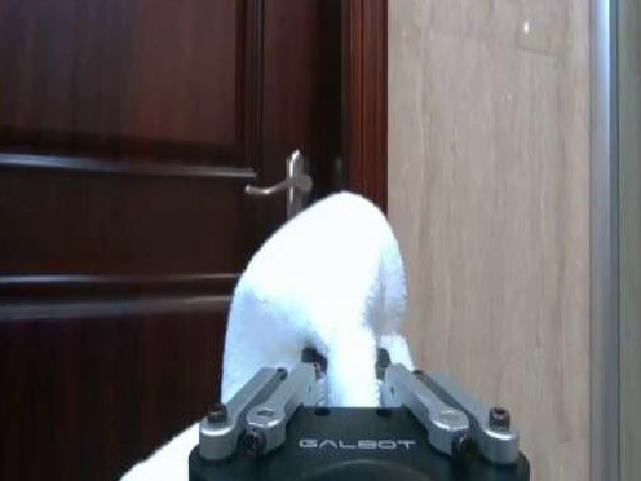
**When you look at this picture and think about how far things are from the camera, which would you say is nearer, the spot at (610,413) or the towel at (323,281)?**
The towel at (323,281), I think.

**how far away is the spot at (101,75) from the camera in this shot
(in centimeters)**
67.1 centimeters, roughly.

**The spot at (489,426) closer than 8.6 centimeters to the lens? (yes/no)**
No

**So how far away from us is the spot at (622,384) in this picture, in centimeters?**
84.8 centimeters or so.

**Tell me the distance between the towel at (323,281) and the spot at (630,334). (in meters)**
Roughly 0.933 meters.

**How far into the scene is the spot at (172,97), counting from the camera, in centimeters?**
The spot at (172,97) sits about 70.7 centimeters away.

